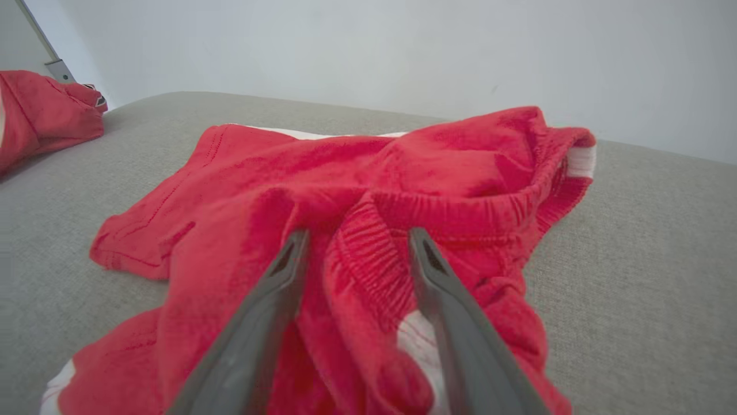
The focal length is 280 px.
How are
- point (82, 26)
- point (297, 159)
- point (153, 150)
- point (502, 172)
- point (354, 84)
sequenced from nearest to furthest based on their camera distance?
point (502, 172)
point (297, 159)
point (153, 150)
point (354, 84)
point (82, 26)

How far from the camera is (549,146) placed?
0.150 m

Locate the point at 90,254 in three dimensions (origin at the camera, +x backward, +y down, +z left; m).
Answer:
(-0.165, 0.014, 0.174)

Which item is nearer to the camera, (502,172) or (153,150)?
(502,172)

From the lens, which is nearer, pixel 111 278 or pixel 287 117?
pixel 111 278

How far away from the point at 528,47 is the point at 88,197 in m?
0.520

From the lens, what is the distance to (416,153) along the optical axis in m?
0.166

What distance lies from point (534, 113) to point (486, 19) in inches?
11.38

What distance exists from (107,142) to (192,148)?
0.163 metres

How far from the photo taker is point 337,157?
21.2cm

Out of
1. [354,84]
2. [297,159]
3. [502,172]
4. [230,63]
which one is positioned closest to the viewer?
[502,172]

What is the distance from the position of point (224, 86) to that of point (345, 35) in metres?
0.327

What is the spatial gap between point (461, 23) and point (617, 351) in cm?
42.9

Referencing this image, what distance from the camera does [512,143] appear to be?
0.165m

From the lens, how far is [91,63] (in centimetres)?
74.6

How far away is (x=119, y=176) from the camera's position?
9.95 inches

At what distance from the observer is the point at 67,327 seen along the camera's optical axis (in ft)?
0.462

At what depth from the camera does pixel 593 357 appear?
106 millimetres

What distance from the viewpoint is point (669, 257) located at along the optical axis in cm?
13.5

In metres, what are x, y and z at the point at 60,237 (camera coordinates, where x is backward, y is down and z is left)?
(-0.196, 0.004, 0.232)

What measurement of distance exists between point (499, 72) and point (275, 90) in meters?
0.420

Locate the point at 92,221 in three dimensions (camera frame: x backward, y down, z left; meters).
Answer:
(-0.204, -0.008, 0.212)

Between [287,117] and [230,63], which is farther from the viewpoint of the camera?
[230,63]
